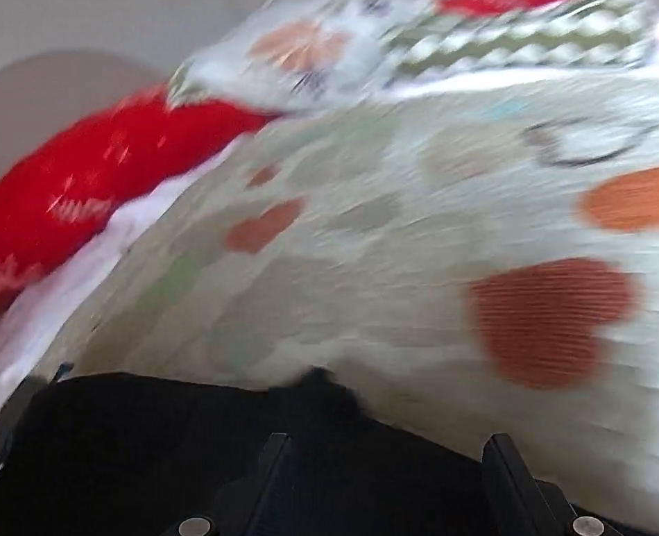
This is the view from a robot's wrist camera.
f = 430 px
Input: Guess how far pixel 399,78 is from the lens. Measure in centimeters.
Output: 63.0 centimeters
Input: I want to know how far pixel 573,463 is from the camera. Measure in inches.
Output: 5.3 inches
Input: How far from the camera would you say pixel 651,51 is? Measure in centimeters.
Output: 41.2 centimeters
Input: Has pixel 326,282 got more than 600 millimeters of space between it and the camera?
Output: No
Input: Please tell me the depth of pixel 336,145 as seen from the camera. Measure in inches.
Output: 19.8 inches
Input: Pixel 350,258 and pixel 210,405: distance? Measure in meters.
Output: 0.147 meters
